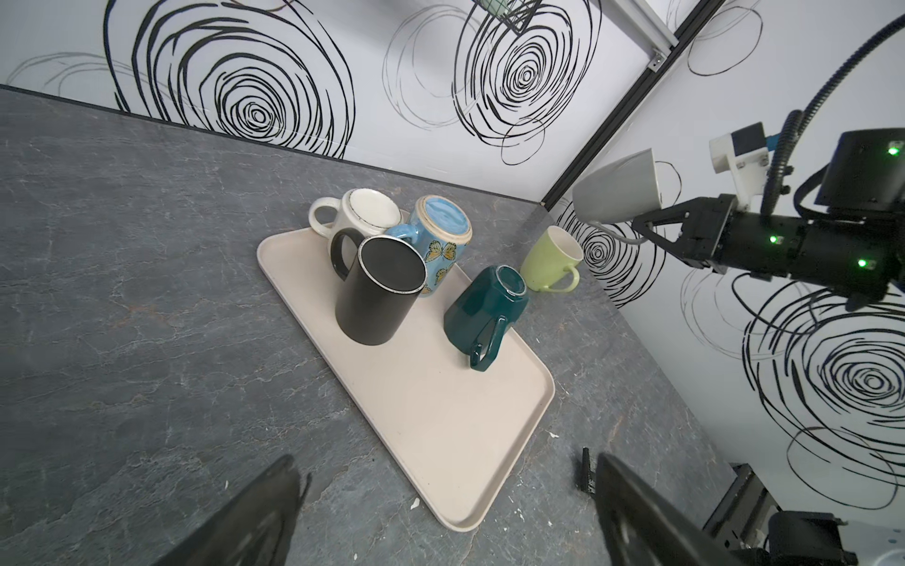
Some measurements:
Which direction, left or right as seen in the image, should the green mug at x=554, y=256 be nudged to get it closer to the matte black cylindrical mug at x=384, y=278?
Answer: left
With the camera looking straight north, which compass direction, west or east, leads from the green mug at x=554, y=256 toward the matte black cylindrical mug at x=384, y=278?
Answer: west
